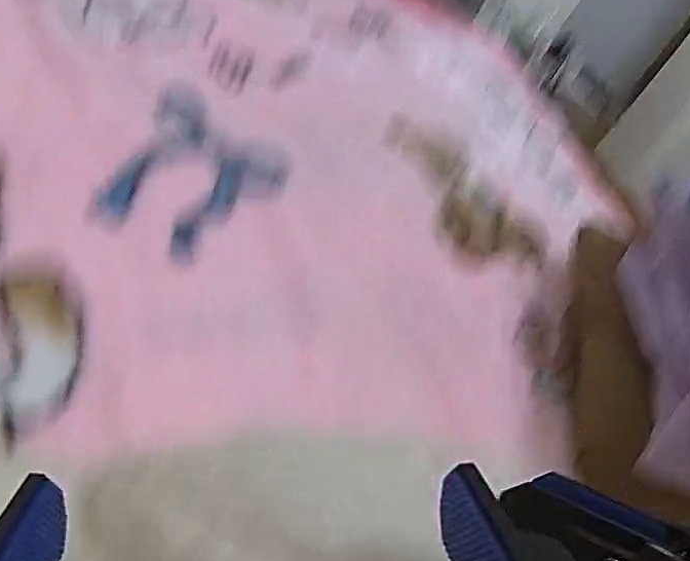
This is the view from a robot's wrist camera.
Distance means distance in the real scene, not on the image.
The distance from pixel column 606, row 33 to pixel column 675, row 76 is 0.622 m.
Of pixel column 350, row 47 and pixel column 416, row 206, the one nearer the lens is pixel column 416, row 206.
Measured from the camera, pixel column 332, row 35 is 0.865 m away.
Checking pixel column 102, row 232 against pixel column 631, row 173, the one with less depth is pixel column 102, row 232.
